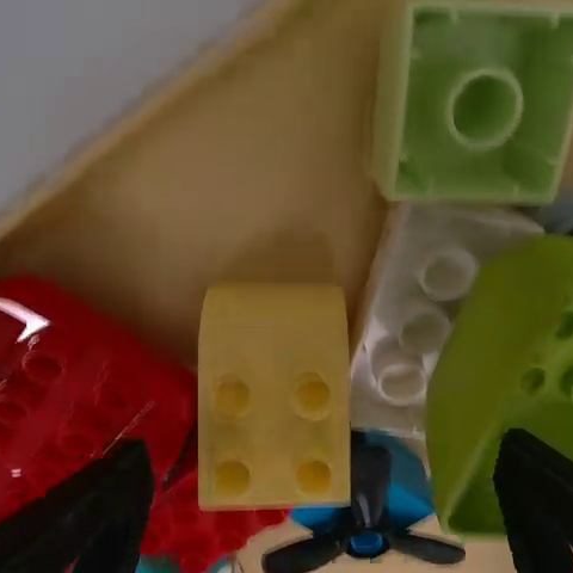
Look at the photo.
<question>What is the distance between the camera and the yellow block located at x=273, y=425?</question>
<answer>~10.1 centimeters</answer>
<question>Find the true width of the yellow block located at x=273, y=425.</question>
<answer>~3.3 centimeters</answer>
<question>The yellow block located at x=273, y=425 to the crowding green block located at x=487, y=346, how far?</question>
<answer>~4.9 centimeters</answer>
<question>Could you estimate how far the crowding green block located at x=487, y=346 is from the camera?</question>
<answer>~10.0 centimeters</answer>
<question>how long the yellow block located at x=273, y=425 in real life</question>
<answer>~5.1 centimeters</answer>
